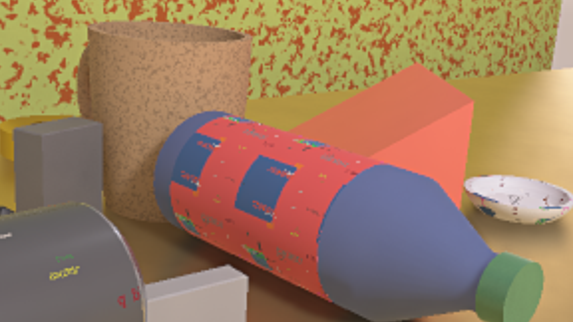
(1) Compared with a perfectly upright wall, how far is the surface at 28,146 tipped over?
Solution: Approximately 0 degrees
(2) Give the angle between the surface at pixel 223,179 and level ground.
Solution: Approximately 66 degrees
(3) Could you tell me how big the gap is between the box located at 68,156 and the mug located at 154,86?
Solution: Approximately 0.5 cm
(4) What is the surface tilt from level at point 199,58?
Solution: Approximately 89 degrees
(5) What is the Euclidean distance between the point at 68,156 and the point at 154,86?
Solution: Approximately 5.8 cm
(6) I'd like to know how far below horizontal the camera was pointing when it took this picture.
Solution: Approximately 15 degrees
